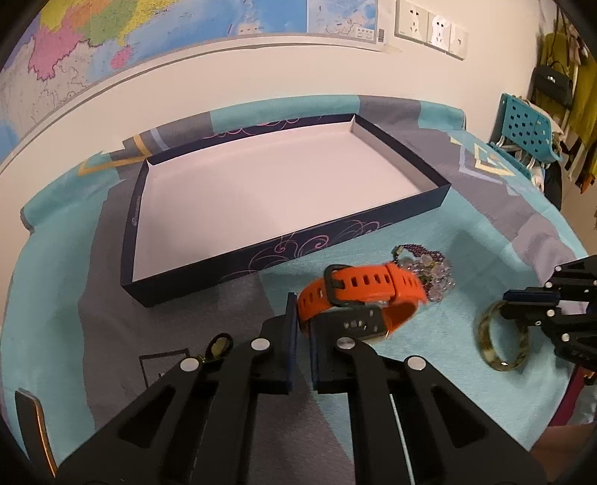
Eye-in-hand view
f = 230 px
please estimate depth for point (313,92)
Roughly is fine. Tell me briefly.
Maybe 32 centimeters.
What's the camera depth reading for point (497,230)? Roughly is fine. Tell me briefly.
19 centimeters or so.
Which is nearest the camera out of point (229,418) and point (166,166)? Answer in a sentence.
I'd say point (229,418).
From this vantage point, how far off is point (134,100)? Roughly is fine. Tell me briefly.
Around 22 centimeters.
